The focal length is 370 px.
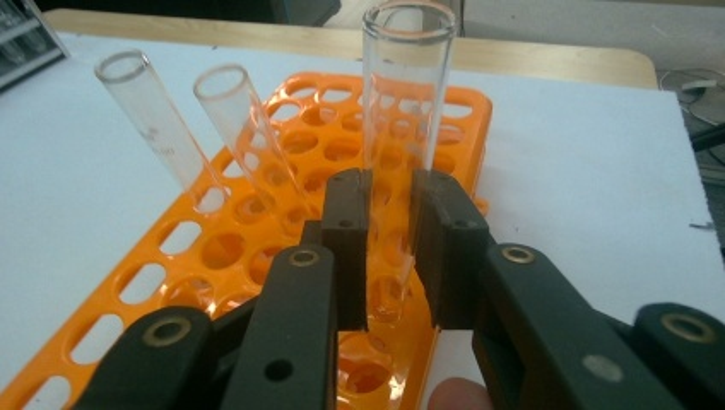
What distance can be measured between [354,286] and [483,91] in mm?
251

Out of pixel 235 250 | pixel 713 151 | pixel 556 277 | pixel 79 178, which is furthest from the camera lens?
pixel 713 151

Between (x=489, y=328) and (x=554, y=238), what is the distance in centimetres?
14.3

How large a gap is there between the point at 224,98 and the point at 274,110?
0.12 meters

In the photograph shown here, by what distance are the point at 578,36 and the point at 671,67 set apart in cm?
39.9

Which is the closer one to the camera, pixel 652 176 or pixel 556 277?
pixel 556 277

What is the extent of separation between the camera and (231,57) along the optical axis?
1.204 ft

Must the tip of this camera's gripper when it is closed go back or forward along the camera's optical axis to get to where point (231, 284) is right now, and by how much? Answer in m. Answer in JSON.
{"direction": "forward", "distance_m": 0.026}

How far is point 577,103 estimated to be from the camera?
0.27 meters

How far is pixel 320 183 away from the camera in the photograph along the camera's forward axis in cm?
17.3

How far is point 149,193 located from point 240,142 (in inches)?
6.79

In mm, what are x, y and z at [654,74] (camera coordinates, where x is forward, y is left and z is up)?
(318, -253, 114)

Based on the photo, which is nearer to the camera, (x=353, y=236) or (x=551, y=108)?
(x=353, y=236)

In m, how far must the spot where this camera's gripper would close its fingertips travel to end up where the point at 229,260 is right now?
0.07

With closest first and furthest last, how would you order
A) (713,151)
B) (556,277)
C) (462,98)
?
1. (556,277)
2. (462,98)
3. (713,151)

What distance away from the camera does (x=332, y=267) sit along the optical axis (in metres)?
0.07

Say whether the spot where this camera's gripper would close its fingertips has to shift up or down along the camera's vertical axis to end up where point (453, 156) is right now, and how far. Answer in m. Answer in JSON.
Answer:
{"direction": "up", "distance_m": 0.031}

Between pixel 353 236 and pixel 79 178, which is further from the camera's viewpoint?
pixel 79 178

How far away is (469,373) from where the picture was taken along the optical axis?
6.18 inches

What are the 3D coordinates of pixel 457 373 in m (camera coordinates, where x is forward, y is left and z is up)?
(0.157, -0.041, -0.071)

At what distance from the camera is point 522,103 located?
0.900ft

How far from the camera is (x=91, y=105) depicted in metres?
0.33

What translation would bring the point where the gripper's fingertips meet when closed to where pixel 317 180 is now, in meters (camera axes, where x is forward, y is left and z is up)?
(0.061, 0.030, 0.020)

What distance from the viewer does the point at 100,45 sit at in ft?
1.35

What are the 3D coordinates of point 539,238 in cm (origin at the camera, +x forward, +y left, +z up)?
(19.7, -9.5, -1.7)

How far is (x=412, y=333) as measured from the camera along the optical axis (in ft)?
0.34

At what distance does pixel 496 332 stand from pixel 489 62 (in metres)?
0.34
